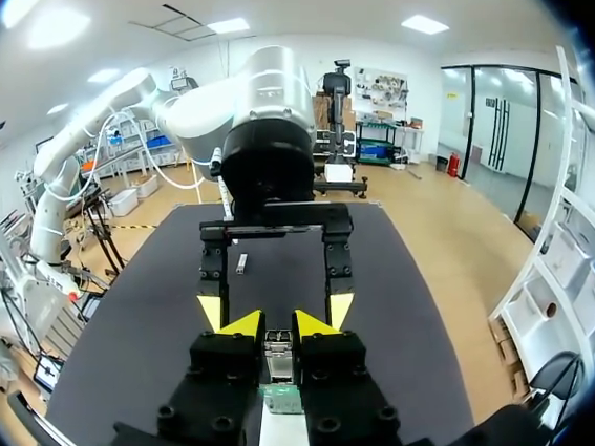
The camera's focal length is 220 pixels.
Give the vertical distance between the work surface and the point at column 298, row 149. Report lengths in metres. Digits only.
0.267
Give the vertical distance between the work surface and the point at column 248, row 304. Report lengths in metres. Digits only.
0.000
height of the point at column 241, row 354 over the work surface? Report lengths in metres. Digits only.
0.220
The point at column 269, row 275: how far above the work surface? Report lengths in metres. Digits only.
0.000
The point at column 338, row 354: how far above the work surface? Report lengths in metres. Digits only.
0.218
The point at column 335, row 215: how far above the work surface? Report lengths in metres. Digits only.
0.207
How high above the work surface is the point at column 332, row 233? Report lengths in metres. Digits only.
0.195
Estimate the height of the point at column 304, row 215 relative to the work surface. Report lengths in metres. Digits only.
0.207
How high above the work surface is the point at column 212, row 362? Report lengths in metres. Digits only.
0.218
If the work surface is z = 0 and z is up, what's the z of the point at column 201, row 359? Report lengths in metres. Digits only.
0.218
